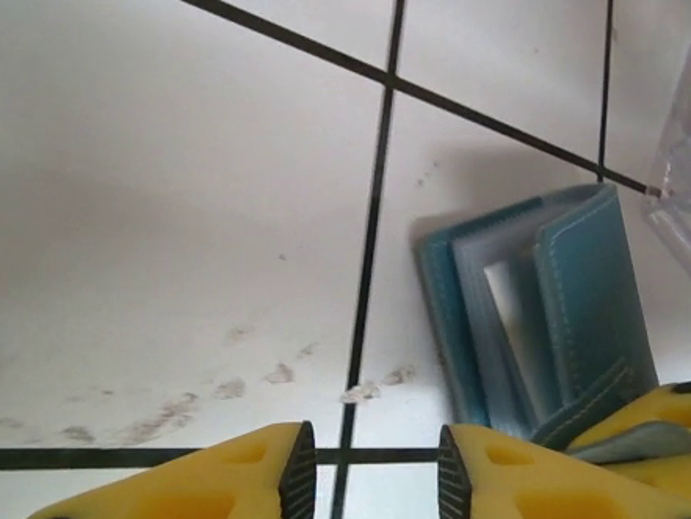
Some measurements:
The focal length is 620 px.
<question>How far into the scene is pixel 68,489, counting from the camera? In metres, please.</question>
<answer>It's about 0.122 metres away.</answer>
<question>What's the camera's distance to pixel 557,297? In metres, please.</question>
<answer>The camera is 0.147 metres from pixel 557,297.</answer>
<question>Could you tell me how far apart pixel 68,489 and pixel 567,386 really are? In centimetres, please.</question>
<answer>About 11.0 centimetres, straight-line.</answer>
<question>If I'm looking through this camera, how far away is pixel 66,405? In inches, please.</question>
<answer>I'd estimate 4.8 inches.</answer>
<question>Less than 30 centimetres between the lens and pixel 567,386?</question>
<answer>yes</answer>
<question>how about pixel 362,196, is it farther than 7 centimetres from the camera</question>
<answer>yes</answer>
